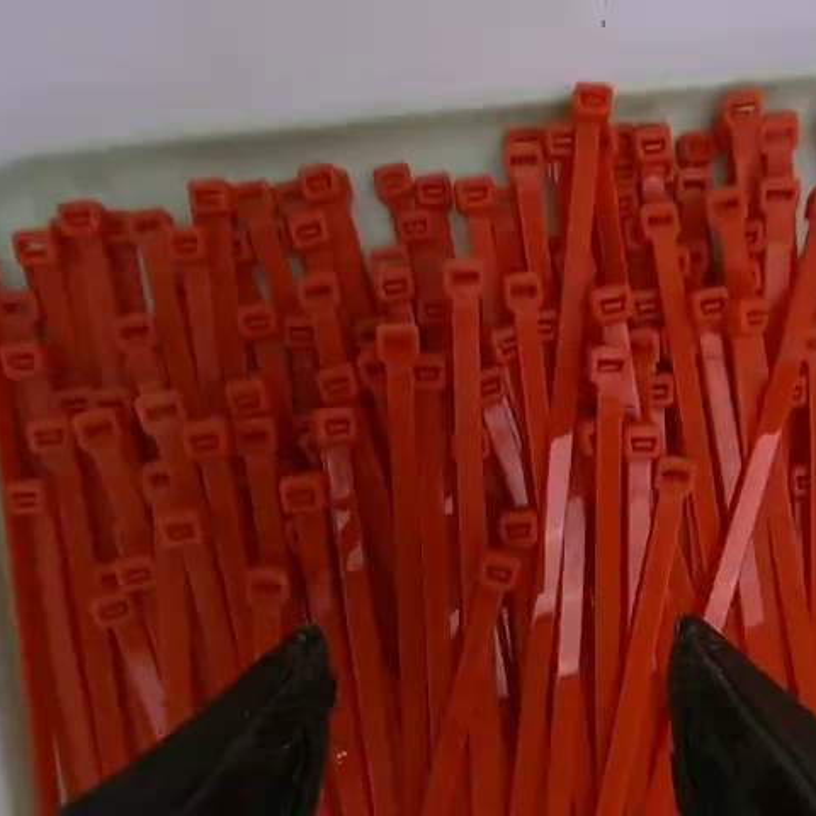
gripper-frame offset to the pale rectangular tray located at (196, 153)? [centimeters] Go 7.3 centimeters left, 5.9 centimeters up and 10.1 centimeters forward.
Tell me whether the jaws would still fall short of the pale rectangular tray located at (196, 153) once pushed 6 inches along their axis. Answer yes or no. no
